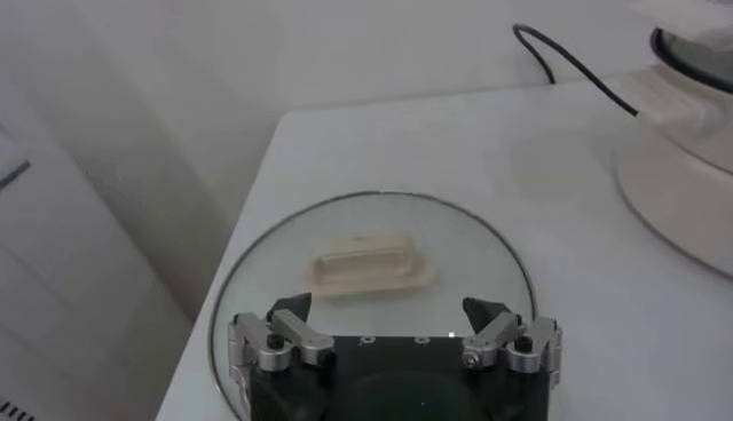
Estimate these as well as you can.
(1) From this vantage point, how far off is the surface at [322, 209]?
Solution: Approximately 429 mm.
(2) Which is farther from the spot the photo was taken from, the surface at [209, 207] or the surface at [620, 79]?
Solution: The surface at [209, 207].
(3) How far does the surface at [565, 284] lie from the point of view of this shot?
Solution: Approximately 327 mm.
